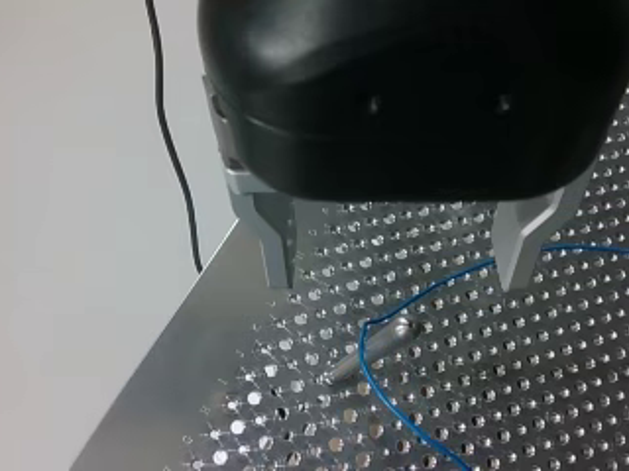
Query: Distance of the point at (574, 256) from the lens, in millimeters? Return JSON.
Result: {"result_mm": 457}
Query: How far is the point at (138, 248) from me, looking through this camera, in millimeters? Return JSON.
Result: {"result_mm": 1121}
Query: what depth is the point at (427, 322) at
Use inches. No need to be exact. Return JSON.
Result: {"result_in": 16}
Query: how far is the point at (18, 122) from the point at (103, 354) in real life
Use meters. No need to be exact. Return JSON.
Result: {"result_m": 0.47}
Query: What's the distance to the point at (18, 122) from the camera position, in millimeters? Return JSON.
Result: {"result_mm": 1158}
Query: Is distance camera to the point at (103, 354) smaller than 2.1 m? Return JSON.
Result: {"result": true}
